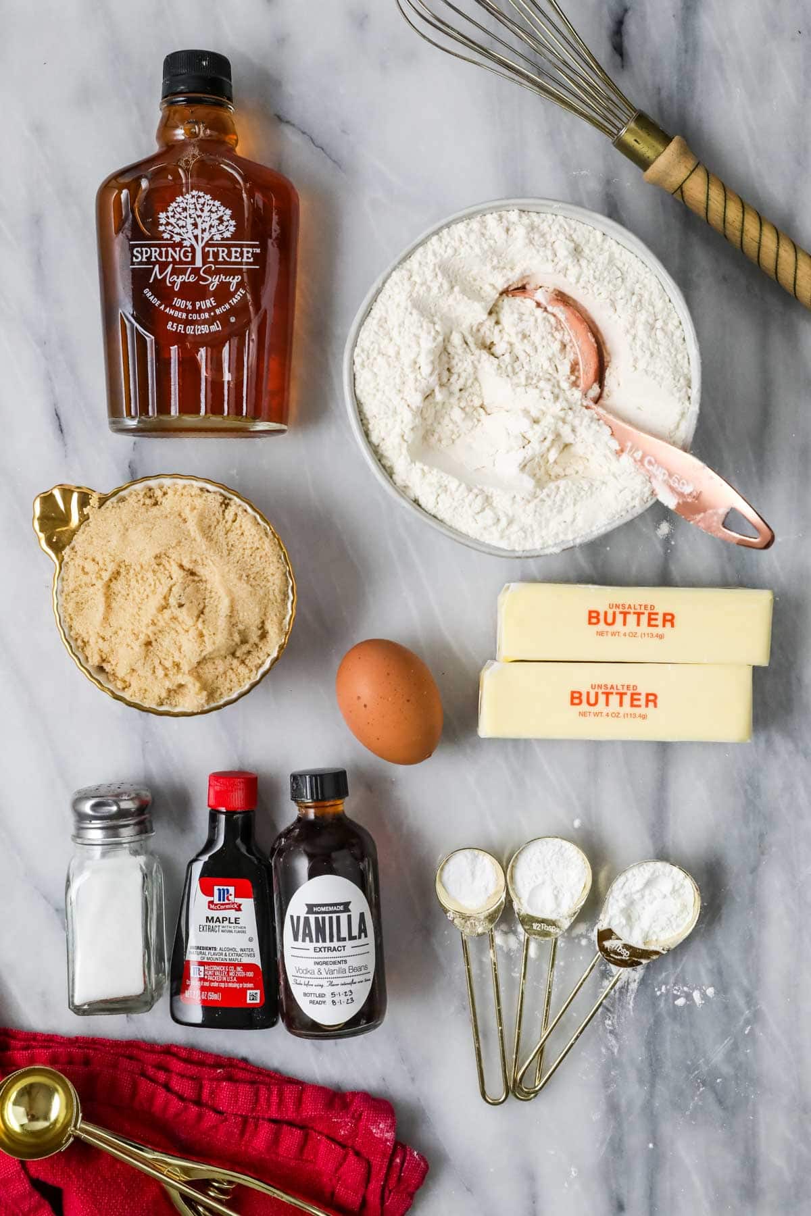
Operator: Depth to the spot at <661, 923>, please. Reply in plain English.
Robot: The camera is separated from the spot at <661, 923> by 56.5 cm.
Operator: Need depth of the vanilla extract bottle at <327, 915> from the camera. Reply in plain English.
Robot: The vanilla extract bottle at <327, 915> has a depth from the camera of 53.0 cm.
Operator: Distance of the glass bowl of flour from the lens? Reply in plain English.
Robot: The glass bowl of flour has a depth from the camera of 53.1 cm.
